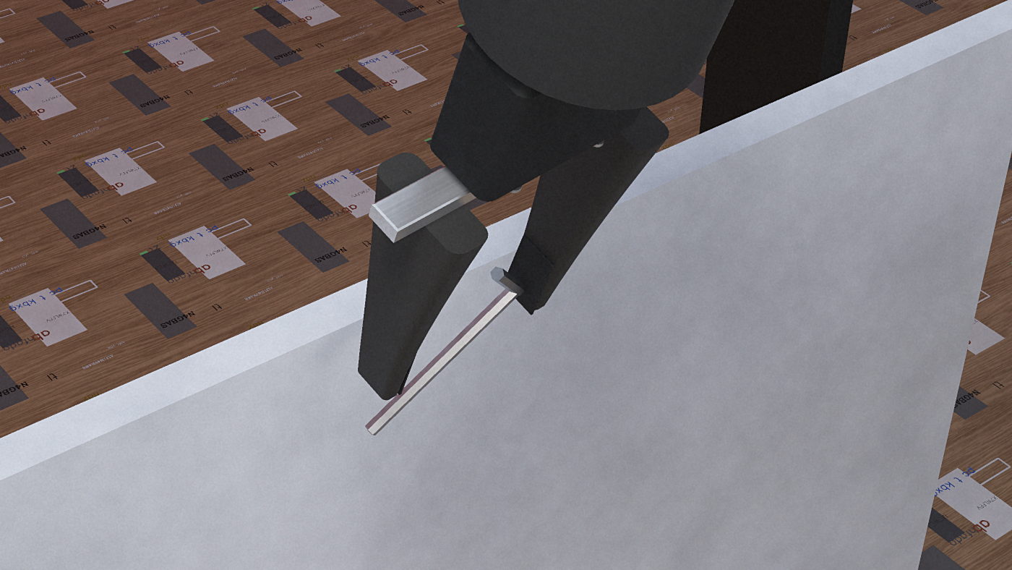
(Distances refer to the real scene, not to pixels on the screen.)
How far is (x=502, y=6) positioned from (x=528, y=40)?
1.1 centimetres

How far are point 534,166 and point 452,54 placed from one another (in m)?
2.194

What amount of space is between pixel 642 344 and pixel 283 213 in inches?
61.19

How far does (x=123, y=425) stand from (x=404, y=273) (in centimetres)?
19.1

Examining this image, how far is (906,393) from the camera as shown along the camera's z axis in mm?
1075

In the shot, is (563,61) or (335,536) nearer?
(563,61)

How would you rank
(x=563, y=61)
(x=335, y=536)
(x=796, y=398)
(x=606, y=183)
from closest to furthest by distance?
1. (x=563, y=61)
2. (x=606, y=183)
3. (x=335, y=536)
4. (x=796, y=398)

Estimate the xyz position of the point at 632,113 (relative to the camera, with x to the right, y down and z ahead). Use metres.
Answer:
(0.037, -0.050, 0.562)

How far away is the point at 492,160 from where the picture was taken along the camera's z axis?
1.715ft

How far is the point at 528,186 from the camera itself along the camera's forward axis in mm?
2462

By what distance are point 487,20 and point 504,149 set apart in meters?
0.040

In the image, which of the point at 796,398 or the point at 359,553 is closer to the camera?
the point at 359,553

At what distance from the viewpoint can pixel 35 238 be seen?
2.347 metres

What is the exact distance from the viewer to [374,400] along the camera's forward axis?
2.583ft

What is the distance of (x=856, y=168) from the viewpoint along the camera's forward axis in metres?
0.926

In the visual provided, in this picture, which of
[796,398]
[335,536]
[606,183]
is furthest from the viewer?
[796,398]

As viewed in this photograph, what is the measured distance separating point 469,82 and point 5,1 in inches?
95.13

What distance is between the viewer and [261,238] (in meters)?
2.359

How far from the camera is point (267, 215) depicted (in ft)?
7.865

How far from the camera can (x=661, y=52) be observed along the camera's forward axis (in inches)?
19.08

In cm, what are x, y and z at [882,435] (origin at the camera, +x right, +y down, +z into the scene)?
(21.1, 8.4, 108.2)

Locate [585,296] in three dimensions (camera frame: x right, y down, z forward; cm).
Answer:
(3.5, 0.5, 84.2)
